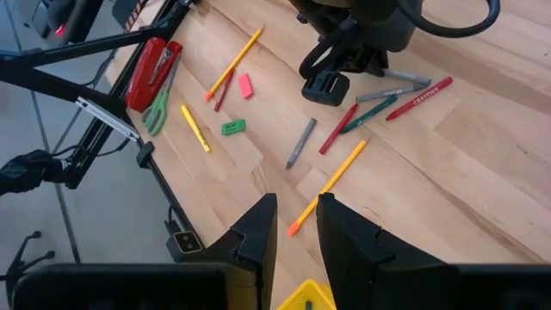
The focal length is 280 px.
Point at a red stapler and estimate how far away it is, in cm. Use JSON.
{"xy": [159, 54], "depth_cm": 61.3}
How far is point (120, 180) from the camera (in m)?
2.119
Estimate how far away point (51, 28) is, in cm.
85.5
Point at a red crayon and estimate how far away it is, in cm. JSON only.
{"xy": [442, 84], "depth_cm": 34.0}
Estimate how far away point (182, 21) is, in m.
0.649
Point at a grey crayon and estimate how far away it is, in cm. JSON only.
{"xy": [312, 121], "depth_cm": 42.4}
